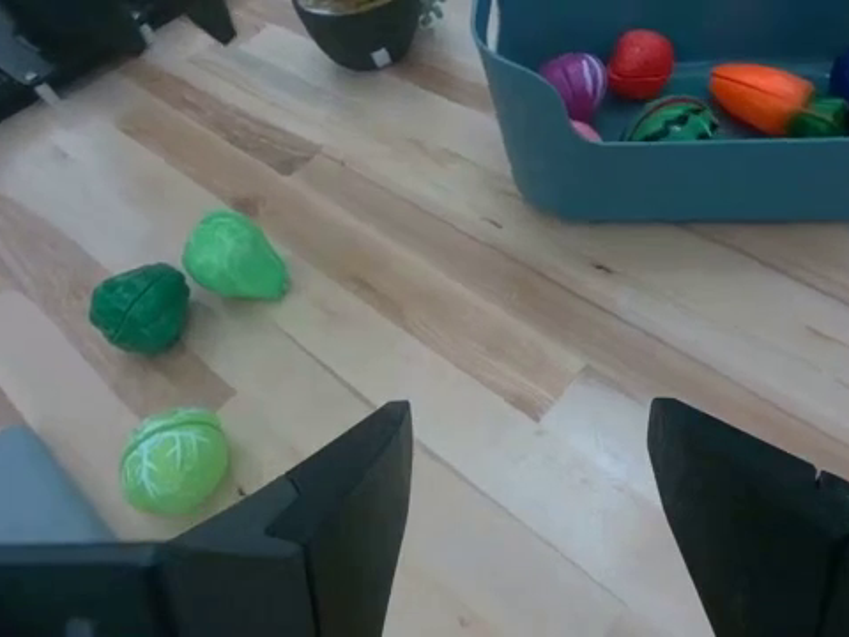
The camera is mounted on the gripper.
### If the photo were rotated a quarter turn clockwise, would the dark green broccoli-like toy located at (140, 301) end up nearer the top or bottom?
top

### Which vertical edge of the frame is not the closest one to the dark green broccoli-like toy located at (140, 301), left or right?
right

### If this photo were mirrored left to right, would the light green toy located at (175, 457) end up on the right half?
yes

